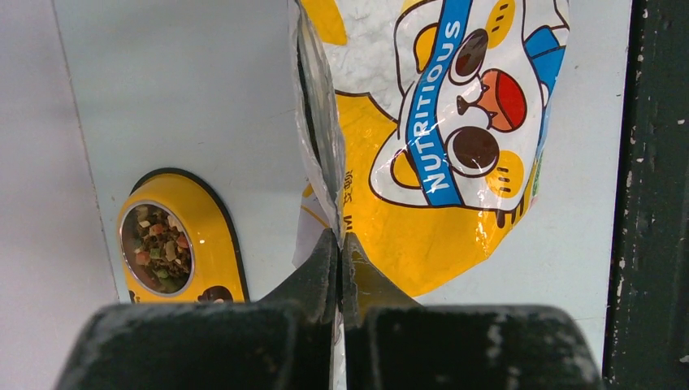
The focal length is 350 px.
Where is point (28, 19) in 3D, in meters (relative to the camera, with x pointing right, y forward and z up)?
(-0.462, 0.504, 0.256)

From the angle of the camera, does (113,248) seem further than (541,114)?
Yes

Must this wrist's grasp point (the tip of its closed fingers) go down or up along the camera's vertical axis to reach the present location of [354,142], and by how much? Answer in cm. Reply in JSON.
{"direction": "up", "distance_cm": 4.1}

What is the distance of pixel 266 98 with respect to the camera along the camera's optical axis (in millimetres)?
417

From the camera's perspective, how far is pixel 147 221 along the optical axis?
1.657ft

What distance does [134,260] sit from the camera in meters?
0.508

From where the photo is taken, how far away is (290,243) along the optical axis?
1.471 ft

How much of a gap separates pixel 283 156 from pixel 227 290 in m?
0.201

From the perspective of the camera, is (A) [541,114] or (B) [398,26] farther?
(A) [541,114]

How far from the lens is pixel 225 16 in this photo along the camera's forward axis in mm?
414

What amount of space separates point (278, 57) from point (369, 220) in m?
0.308

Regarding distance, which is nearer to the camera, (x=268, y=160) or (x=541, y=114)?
(x=541, y=114)

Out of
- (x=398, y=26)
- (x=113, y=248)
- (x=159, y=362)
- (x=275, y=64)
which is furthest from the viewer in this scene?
(x=113, y=248)

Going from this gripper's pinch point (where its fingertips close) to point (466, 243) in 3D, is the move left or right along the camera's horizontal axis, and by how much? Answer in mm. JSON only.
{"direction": "right", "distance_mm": 61}

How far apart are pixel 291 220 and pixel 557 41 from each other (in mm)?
335

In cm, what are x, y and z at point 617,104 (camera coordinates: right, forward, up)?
(23.2, 29.6, 7.8)

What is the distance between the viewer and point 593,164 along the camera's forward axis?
312mm

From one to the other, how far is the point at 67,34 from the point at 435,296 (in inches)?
25.36

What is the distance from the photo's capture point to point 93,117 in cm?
53.5

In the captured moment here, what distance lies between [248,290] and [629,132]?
1.535 ft

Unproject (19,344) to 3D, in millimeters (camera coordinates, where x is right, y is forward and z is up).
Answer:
(-471, 500, -215)

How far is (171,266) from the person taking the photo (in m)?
0.501

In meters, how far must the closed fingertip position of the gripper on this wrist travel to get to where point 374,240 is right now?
0.020

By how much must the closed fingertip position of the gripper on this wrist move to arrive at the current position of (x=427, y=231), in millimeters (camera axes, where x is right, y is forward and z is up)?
(41, 18, 0)

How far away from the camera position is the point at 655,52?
27.9 centimetres

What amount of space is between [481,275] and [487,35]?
0.896 ft

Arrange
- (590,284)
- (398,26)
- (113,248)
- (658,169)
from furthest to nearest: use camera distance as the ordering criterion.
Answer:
(113,248) → (590,284) → (658,169) → (398,26)
